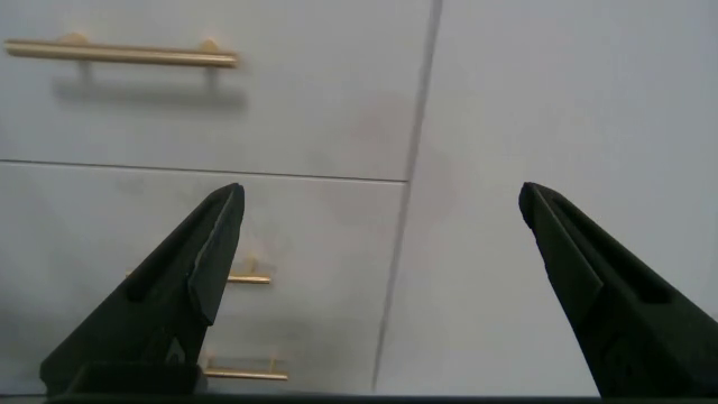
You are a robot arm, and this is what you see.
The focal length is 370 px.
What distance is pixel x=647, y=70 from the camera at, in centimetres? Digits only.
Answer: 28.7
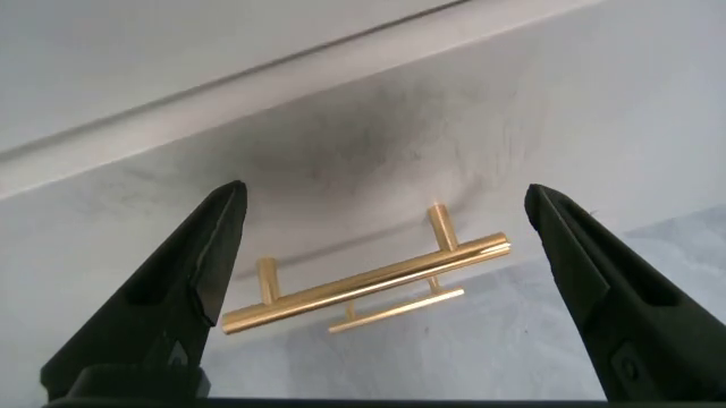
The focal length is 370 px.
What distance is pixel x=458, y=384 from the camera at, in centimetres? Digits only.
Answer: 58.3
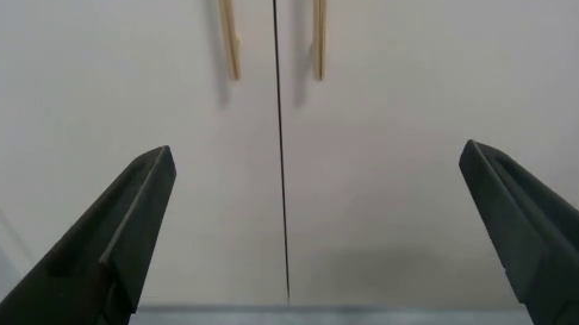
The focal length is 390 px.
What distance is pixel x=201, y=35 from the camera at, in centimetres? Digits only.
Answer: 37.9
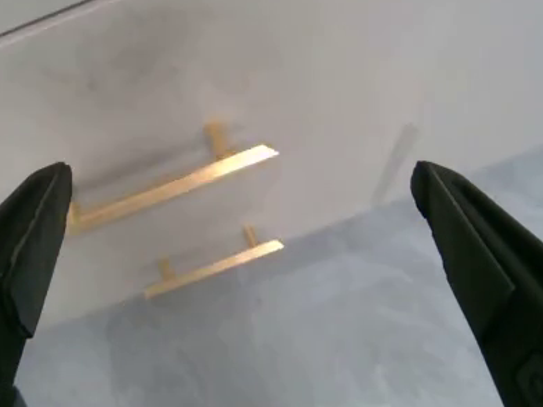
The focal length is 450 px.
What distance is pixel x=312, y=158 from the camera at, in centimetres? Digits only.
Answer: 41.0
